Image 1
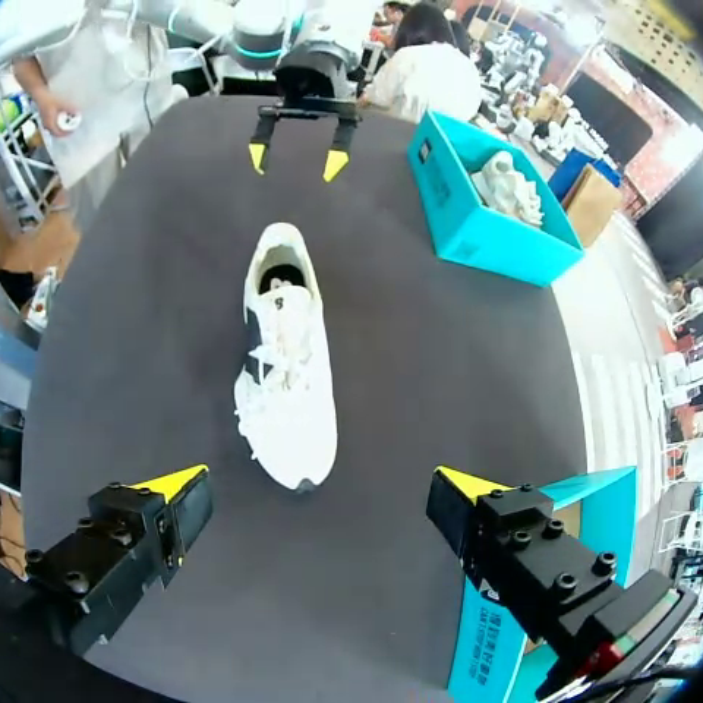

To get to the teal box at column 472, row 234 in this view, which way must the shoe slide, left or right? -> right
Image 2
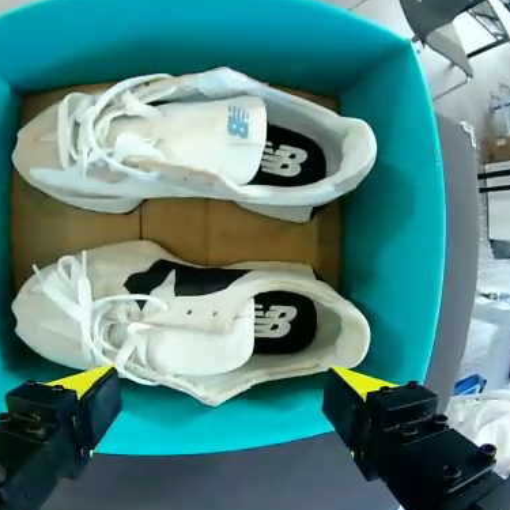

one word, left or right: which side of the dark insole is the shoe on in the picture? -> left
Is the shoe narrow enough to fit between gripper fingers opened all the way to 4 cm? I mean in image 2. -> Nope.
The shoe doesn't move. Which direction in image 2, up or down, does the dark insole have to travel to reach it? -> down
